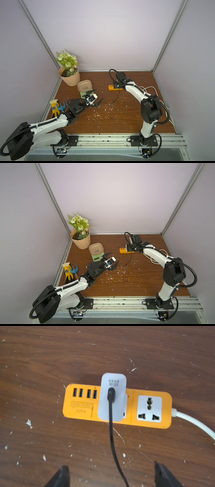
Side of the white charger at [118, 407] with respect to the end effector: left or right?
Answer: right
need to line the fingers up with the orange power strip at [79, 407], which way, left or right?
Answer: left
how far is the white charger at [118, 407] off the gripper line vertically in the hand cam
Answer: 0.8 cm up
